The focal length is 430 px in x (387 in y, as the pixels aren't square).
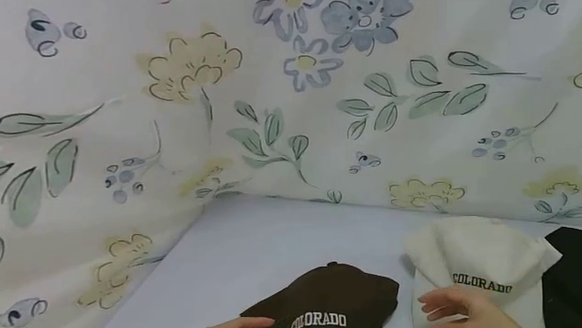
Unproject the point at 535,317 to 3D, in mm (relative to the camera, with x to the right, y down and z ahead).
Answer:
(324, 232, 526)

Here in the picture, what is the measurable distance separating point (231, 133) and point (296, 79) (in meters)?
0.17

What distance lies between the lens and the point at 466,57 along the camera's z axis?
0.53 m

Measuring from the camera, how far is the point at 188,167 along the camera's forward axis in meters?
0.74

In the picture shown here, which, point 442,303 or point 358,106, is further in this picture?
point 358,106

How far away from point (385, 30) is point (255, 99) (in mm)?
241

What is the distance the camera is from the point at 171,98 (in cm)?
63.8

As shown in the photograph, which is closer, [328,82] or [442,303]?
[442,303]

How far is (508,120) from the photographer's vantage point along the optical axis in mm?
564

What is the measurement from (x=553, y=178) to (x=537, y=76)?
0.673 feet

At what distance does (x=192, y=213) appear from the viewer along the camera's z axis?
0.83 meters

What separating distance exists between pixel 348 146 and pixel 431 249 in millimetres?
227

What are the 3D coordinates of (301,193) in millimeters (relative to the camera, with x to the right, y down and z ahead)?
(22, 61, 835)

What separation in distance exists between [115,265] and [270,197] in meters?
0.29

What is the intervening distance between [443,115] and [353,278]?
29.4 cm

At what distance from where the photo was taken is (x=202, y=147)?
0.72m

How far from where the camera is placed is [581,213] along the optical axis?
640 millimetres

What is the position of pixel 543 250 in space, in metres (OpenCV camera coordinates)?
(0.329, 0.130, 0.512)

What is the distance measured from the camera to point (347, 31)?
0.55 metres

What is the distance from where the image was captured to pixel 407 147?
658mm
